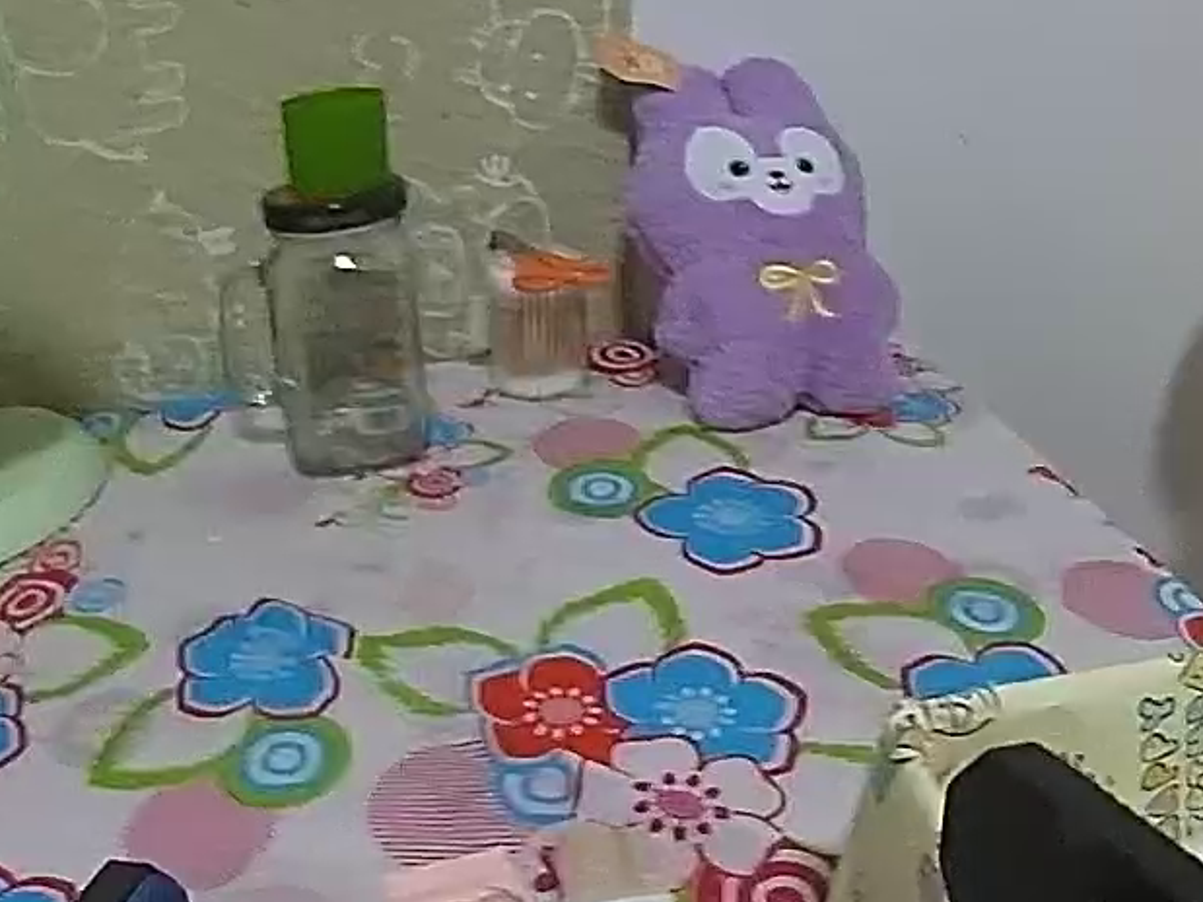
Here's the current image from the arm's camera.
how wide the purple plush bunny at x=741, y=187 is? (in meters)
0.118
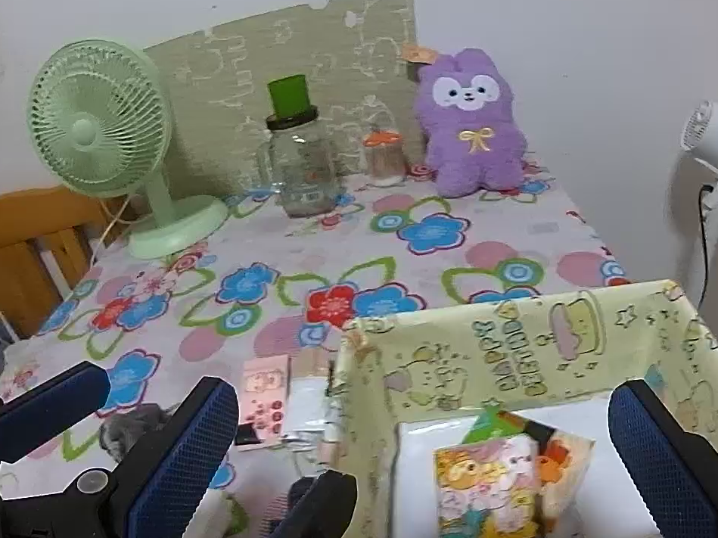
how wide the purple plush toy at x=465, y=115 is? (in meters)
0.121
